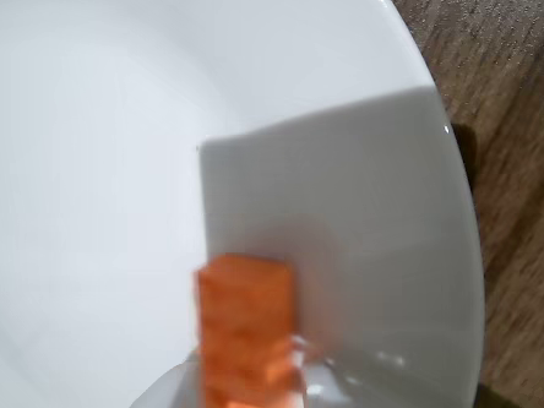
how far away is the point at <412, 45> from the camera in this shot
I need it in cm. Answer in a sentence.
The photo places the point at <412, 45> at a depth of 6.9 cm.

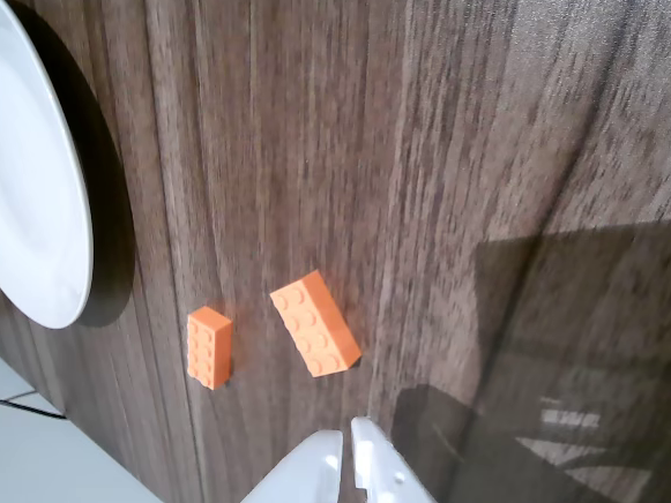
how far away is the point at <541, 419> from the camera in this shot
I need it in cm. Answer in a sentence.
The photo places the point at <541, 419> at a depth of 11.5 cm.

